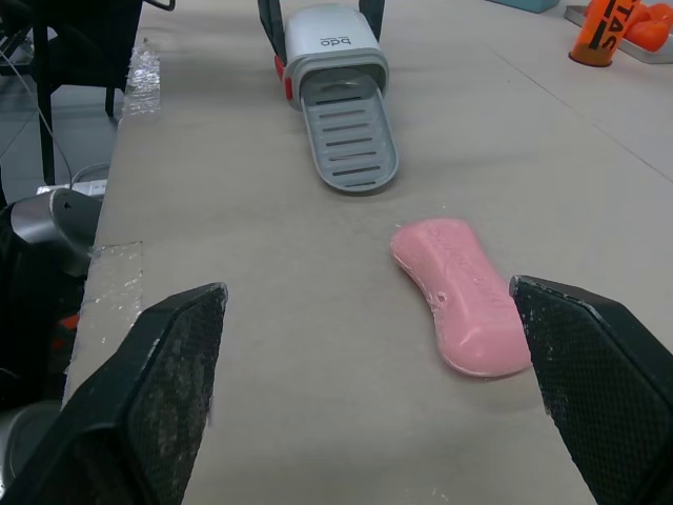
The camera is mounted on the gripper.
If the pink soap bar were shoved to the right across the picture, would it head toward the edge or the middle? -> the edge
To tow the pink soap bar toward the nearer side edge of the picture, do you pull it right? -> yes
